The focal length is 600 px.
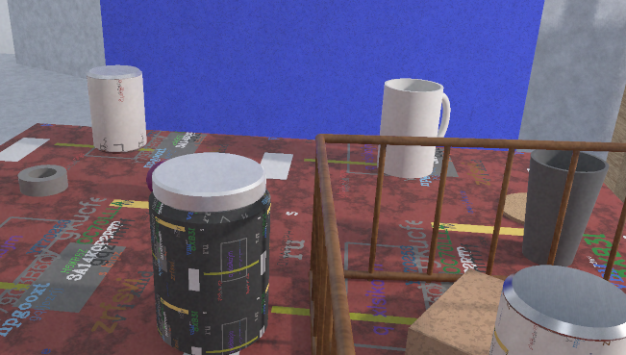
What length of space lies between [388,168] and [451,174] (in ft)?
0.28

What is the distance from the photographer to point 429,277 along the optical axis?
54.8 cm

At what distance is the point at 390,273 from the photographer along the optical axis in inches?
21.54

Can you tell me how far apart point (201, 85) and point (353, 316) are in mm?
839

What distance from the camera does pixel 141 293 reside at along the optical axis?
51.0cm

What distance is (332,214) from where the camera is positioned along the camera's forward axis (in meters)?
0.36

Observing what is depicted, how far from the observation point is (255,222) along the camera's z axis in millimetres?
410

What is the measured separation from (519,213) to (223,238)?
0.42 metres

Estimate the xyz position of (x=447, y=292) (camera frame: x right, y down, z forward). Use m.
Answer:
(0.105, 0.090, 0.473)

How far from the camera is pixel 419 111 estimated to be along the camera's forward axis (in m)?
0.75

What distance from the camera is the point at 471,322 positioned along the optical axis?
0.44 m

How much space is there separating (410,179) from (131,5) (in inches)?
28.13

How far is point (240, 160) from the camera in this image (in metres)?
0.45

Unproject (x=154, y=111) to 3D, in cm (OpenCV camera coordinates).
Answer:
(-33.7, -14.1, 125.8)

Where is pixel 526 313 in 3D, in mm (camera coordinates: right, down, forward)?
(106, 68, 305)

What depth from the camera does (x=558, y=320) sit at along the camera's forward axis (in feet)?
0.97
